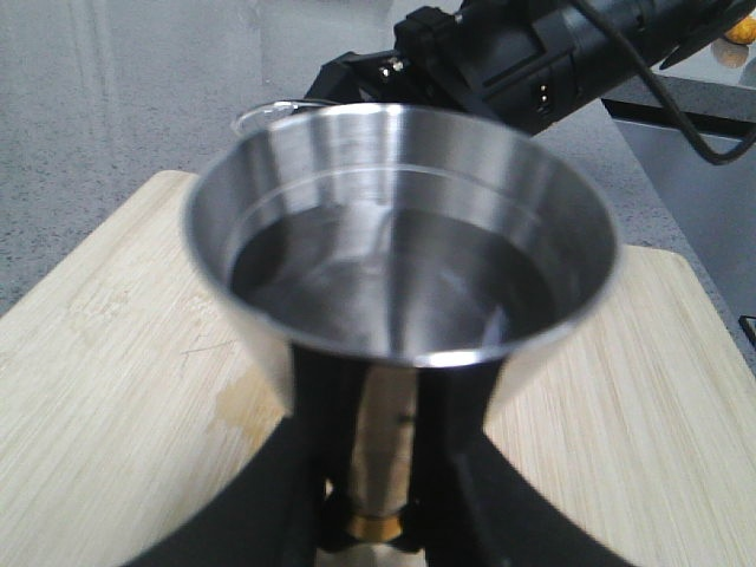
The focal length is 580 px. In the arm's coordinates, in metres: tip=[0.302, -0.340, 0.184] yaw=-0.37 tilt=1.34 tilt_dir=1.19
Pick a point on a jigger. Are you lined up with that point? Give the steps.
Jigger: at (403, 271)
Where the gripper would land if lowered straight down: (376, 425)
Error right in the image ≈ 0.000 m
Error up in the image ≈ -0.008 m, after correcting for the viewing angle (in raw pixels, the point is above the landing spot)
Image right, in the arm's axes = (cos(yaw), sin(yaw)) = (cos(-0.37), sin(-0.37)) = (0.932, -0.362)
Image up, in the arm's axes = (-sin(yaw), cos(yaw)) = (0.362, 0.932)
Move = error right × image right + error up × image up = 0.000 × (0.932, -0.362) + (-0.008) × (0.362, 0.932) = (-0.003, -0.007) m
Target = tip + move = (0.302, -0.340) + (-0.003, -0.007) = (0.299, -0.347) m
Length of the move = √((-0.003)² + (-0.007)²) = 0.008 m
Lined up (within 0.02 m)? 0.008 < 0.02, so yes
